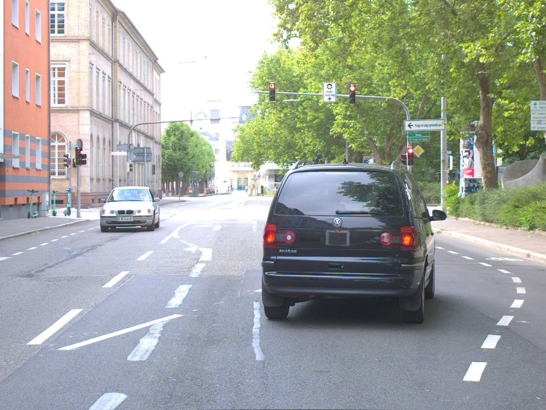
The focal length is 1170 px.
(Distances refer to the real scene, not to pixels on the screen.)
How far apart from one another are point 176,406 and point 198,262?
45.5 feet

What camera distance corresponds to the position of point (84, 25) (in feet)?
231

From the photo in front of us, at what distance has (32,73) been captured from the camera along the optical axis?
1865 inches

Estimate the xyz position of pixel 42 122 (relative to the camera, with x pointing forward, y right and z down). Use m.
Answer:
(49.35, -9.70, -3.43)

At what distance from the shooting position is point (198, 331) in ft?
39.5

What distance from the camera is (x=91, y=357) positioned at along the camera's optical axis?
10285mm

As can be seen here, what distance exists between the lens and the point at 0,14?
41.3 metres

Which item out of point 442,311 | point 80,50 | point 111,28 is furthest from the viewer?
point 111,28

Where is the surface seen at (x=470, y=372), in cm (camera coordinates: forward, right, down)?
(956, 161, 137)

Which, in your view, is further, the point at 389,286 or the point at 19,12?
the point at 19,12

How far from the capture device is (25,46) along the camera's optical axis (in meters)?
45.8

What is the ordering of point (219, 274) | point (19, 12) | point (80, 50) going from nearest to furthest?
point (219, 274) → point (19, 12) → point (80, 50)

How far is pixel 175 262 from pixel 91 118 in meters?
49.8

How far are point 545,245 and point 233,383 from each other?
20.2 metres

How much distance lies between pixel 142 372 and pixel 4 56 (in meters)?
34.1

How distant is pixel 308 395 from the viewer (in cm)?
845

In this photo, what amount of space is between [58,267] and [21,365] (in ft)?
38.9

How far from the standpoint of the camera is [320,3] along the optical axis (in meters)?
39.1

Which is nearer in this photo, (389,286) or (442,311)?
(389,286)

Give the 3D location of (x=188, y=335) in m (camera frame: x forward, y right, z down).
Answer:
(11.87, -0.86, 1.31)

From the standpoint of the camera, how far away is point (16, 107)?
44.2 m

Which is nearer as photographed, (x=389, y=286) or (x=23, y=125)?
(x=389, y=286)

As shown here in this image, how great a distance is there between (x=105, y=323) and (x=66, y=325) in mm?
446
